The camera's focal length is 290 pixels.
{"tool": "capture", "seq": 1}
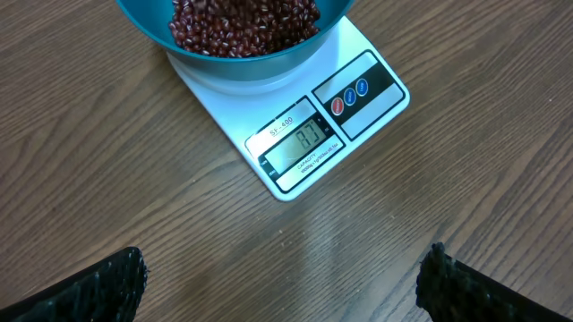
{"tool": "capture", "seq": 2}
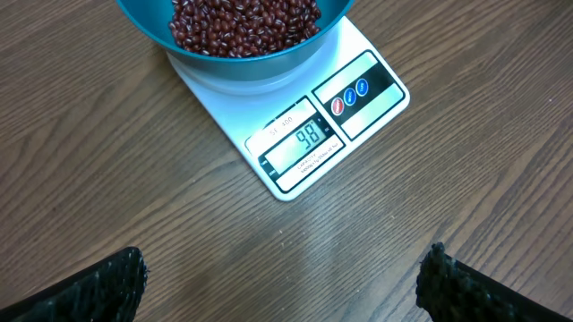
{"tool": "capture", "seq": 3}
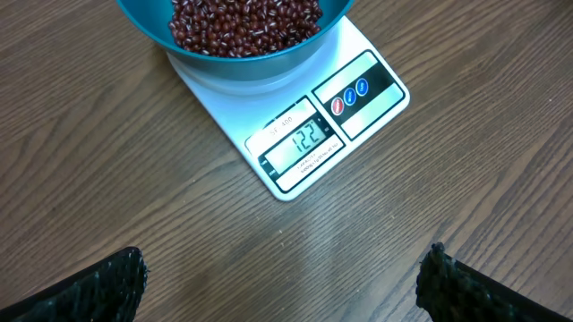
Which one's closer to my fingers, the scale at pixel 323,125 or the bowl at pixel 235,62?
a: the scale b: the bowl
b: the bowl
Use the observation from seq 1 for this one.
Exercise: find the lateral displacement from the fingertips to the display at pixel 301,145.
0.5 in right.
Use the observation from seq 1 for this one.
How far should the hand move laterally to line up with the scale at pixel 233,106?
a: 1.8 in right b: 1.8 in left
b: 1.8 in left
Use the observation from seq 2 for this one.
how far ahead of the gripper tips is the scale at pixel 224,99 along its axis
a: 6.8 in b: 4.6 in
a: 6.8 in
